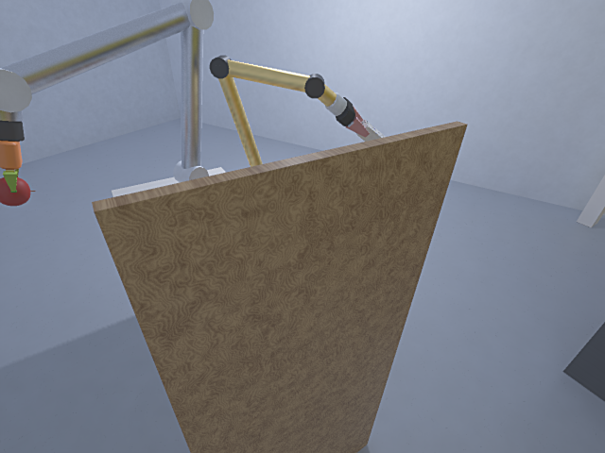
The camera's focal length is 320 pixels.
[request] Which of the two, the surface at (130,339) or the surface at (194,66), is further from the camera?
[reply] The surface at (130,339) lies farther out.
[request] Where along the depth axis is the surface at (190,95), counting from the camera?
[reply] It's about 109.8 cm away.
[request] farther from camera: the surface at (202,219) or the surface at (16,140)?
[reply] The surface at (16,140) is more distant.
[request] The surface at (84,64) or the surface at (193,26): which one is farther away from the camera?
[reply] The surface at (193,26) is further.
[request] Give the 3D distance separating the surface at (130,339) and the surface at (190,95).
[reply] Close to 118.8 cm.
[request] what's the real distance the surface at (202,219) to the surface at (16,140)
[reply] It comes to 76.3 cm.
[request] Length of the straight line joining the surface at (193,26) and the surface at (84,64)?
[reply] They're about 35.7 cm apart.
